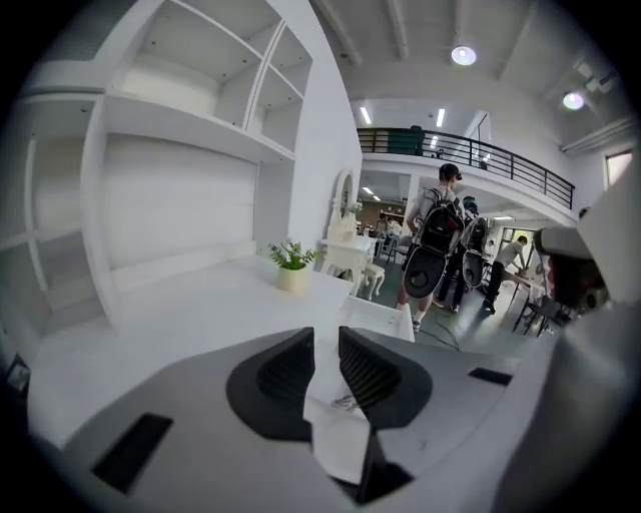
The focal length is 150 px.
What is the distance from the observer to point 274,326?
363 mm

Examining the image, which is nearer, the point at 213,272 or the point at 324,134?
the point at 213,272

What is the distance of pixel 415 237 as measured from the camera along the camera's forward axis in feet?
3.72

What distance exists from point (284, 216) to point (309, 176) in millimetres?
605

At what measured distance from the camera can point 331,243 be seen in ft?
4.82

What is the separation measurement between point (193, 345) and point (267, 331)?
0.584 ft

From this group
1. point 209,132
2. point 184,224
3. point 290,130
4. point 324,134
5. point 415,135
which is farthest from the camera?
point 415,135

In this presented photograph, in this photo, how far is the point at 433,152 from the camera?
9.896 ft

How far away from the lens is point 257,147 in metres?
0.49

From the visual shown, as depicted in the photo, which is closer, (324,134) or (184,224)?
(184,224)

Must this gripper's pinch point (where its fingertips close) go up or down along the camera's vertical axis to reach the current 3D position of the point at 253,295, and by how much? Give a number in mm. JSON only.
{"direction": "down", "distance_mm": 81}

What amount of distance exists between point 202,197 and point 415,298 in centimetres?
158.8

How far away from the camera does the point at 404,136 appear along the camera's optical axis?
3184mm

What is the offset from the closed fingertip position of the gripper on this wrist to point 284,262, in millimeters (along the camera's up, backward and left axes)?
(29, -401, 143)

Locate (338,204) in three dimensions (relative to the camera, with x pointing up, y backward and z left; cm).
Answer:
(54.0, -157.7, -14.8)

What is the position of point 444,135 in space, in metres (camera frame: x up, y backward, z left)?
(3.219, -2.783, -3.228)

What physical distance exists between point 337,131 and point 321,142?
391mm

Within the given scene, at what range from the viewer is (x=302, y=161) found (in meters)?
1.00

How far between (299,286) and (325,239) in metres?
1.06

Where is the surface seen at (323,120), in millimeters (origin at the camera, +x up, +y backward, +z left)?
(1164, -1056, 11)

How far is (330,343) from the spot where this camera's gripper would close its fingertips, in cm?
42.8

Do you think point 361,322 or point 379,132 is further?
point 379,132

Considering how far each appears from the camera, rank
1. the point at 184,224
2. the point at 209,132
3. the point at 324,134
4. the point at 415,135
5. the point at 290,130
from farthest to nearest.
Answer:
1. the point at 415,135
2. the point at 324,134
3. the point at 290,130
4. the point at 184,224
5. the point at 209,132

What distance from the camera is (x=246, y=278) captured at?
559 millimetres

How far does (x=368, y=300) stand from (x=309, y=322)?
5.503ft

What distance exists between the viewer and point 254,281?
1.803 ft

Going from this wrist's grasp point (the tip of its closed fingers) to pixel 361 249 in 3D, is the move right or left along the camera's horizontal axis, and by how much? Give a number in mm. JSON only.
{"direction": "right", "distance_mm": 327}
